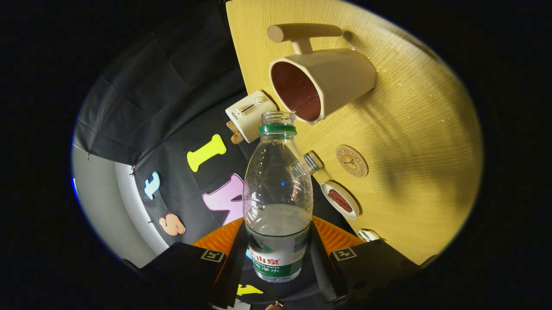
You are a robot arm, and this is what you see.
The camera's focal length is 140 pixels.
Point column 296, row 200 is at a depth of 102 mm.
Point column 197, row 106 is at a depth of 856 mm.
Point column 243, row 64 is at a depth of 417 mm.
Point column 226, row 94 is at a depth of 910 mm.
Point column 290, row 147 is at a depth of 109 mm.
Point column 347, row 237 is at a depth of 89 mm.
